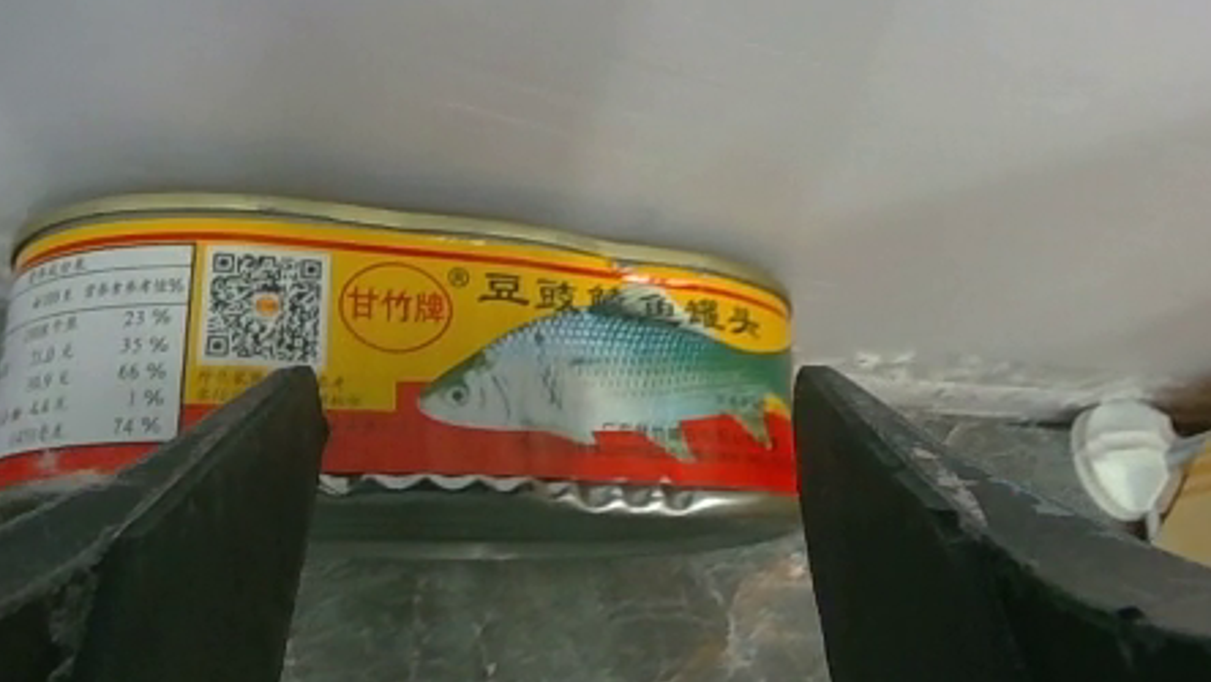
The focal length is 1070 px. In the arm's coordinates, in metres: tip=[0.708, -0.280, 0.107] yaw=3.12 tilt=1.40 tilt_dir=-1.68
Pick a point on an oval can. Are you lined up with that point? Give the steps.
Oval can: pixel (402, 366)
Going straight down, the gripper lands at: (499, 431)
Offset right in the image ≈ -0.016 m
Offset up in the image ≈ 0.008 m
Image right, in the arm's axes = (cos(yaw), sin(yaw)) = (cos(3.12), sin(3.12)) = (-1.000, 0.022)
Image up, in the arm's axes = (-sin(yaw), cos(yaw)) = (-0.022, -1.000)
Move = offset right × image right + offset up × image up = -0.016 × (-1.000, 0.022) + 0.008 × (-0.022, -1.000) = (0.016, -0.008) m
Goal = tip + move = (0.708, -0.280) + (0.016, -0.008) = (0.724, -0.288) m
Length of the move = √(0.016² + (-0.008)²) = 0.018 m
Lined up (within 0.02 m)? 0.018 < 0.02, so yes
